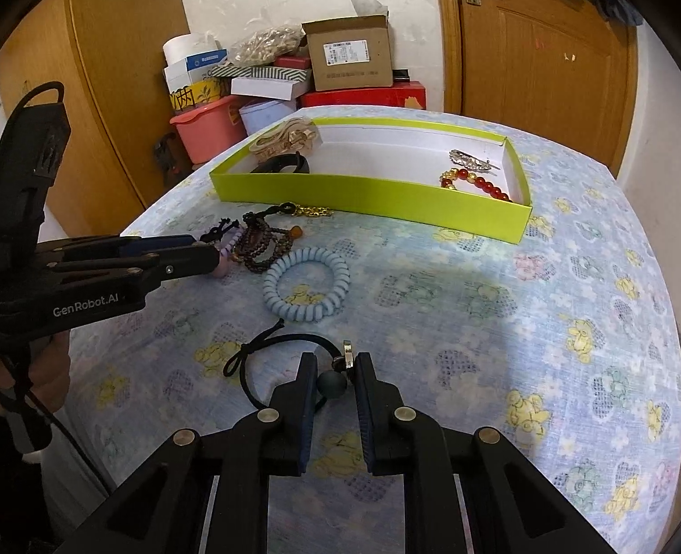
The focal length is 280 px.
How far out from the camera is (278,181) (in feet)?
0.69

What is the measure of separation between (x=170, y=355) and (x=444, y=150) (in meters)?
0.32

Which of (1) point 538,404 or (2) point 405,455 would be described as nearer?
(2) point 405,455

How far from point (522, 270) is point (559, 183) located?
0.579 feet

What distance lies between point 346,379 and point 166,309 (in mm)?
137

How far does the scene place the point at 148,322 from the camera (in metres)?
0.16

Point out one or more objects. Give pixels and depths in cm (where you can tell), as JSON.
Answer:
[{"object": "black hair tie", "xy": [285, 340]}, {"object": "table", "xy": [558, 349], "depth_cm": 11.3}]

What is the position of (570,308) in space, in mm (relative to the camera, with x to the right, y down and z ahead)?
(145, 17, 127)

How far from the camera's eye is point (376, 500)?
0.274 ft

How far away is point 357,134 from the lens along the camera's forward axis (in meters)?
0.30

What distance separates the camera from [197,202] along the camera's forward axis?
26.8cm

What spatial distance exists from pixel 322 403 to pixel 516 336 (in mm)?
106

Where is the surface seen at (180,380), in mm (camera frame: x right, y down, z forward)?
(-90, 57, 129)

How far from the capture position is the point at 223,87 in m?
0.70

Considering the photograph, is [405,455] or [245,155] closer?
[405,455]

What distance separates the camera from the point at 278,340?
140 mm

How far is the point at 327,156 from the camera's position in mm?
285

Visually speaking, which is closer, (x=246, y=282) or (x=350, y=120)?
(x=246, y=282)
